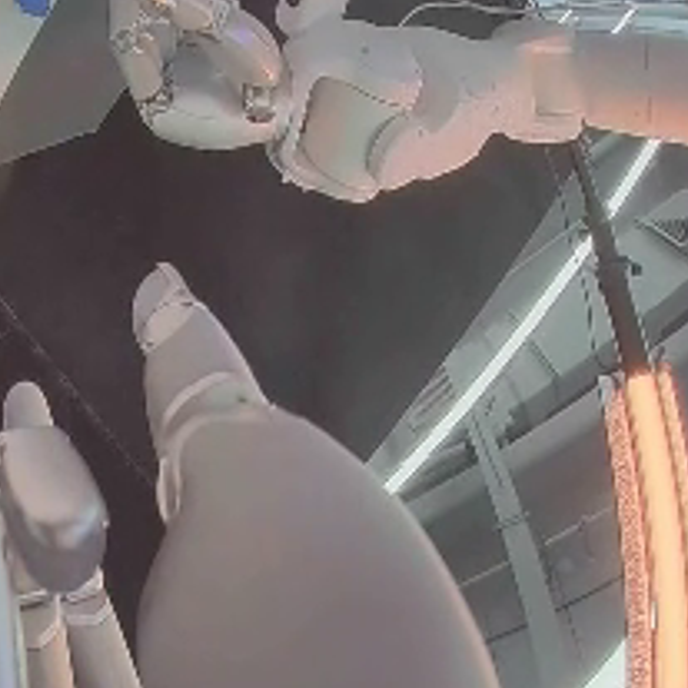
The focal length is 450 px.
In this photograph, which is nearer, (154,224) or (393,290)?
(154,224)

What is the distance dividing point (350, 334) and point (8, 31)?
1.080m

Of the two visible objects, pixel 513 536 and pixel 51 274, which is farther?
pixel 513 536

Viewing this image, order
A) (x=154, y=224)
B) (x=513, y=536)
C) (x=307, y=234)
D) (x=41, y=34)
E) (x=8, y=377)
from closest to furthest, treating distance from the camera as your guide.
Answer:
(x=41, y=34) → (x=8, y=377) → (x=154, y=224) → (x=307, y=234) → (x=513, y=536)

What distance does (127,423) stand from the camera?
969 mm

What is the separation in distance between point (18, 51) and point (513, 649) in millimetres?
3056

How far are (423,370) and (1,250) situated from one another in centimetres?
121.0

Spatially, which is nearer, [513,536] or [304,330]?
[304,330]

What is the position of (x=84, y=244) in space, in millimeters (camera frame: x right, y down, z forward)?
(-539, -197, 860)

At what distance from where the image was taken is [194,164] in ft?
3.166

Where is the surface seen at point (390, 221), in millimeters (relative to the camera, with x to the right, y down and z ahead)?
(137, -271, 1288)

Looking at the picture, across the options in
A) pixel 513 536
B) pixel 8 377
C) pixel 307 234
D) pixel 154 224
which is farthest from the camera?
pixel 513 536

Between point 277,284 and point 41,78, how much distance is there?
2.559ft

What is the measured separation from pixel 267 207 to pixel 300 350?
12.53 inches

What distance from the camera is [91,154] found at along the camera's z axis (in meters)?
0.830

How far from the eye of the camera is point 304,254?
3.838 ft

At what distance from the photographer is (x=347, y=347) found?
130.5cm

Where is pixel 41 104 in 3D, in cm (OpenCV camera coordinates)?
(-33.3, -25.6, 44.0)

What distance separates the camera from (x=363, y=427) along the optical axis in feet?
4.622

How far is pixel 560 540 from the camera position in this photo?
8.347 feet

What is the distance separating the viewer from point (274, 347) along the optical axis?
118.1 centimetres

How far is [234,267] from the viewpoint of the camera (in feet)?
3.529

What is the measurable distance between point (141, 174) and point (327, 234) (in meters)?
0.487
